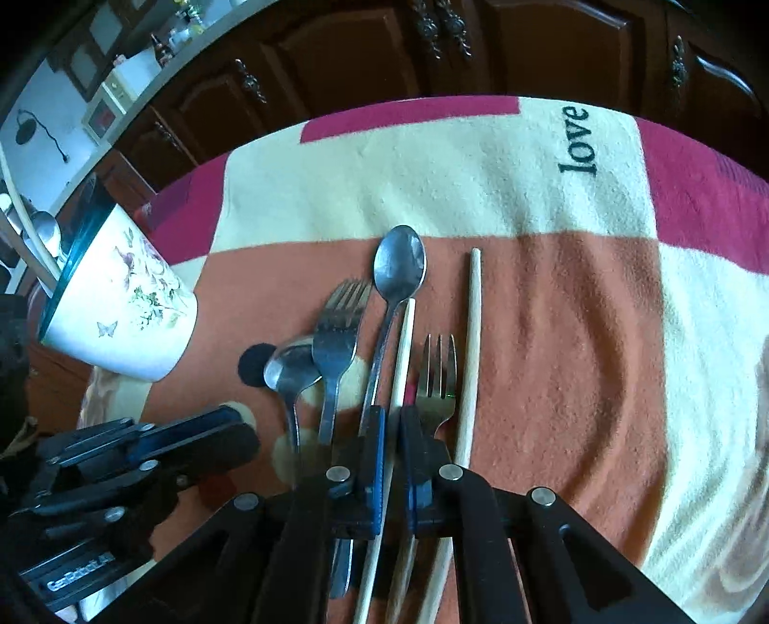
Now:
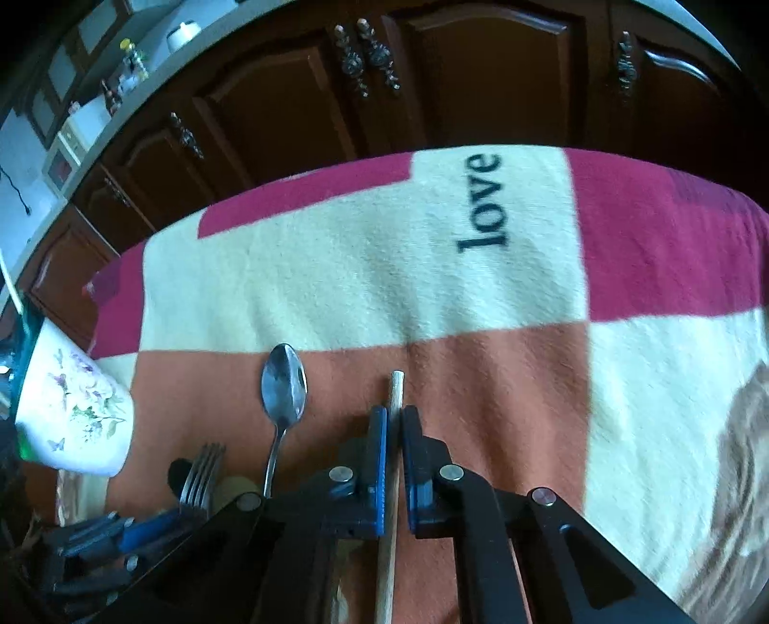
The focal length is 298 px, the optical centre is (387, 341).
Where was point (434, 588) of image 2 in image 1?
[548, 459]
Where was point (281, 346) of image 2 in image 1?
[401, 227]
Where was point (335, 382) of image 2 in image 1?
[453, 261]
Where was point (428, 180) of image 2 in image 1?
[533, 117]
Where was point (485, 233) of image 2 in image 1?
[579, 162]
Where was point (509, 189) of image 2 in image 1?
[596, 135]
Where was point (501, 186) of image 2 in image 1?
[590, 132]
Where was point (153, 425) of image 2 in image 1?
[223, 317]
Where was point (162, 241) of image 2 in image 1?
[253, 149]
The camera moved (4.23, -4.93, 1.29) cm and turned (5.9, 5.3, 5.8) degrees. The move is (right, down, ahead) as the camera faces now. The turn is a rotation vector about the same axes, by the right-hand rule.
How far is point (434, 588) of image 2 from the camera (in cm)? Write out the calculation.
Same point in image 1: (548, 459)
Lens distortion: too large to triangulate
Depth ≈ 8.9 cm
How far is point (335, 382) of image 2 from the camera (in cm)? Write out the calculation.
Same point in image 1: (453, 261)
Lens distortion: small
With the camera's turn undone = (453, 261) rotated by (-5.9, -5.3, -5.8) degrees = (417, 289)
Parallax in y = 289 - 382 = -93 px
Pixels from centre = 289 - 341 = -52 px
Depth = (focal length * move down - pixels from centre * move ahead) / parallax = (298 * (-4.93) - (-52) * 1.29) / (-93) = (-1469.14 - (-67.08)) / (-93) = -1402.06 / (-93) = 15.1 cm
